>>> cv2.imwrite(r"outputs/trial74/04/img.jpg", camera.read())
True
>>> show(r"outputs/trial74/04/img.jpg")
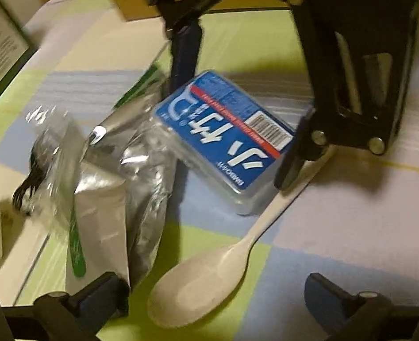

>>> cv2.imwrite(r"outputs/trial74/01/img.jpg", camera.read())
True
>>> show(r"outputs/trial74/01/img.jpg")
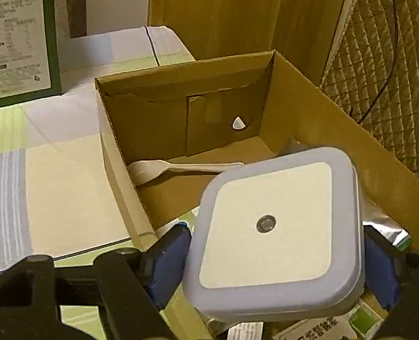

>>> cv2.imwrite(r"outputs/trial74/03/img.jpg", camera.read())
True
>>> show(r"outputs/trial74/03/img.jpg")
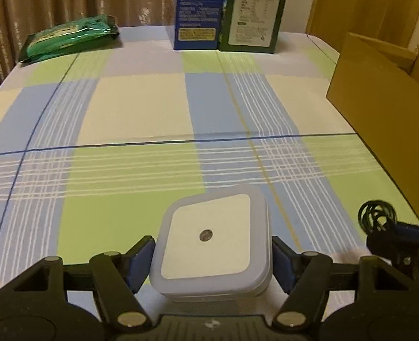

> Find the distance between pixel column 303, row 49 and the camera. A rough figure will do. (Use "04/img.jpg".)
approximately 13 cm
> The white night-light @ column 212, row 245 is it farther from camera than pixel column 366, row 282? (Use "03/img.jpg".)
yes
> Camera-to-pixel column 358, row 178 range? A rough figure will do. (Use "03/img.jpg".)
approximately 31 cm
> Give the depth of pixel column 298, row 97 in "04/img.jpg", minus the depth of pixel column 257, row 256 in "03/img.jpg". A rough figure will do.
12 cm
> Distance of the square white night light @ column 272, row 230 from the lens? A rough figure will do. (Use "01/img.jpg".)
approximately 13 cm
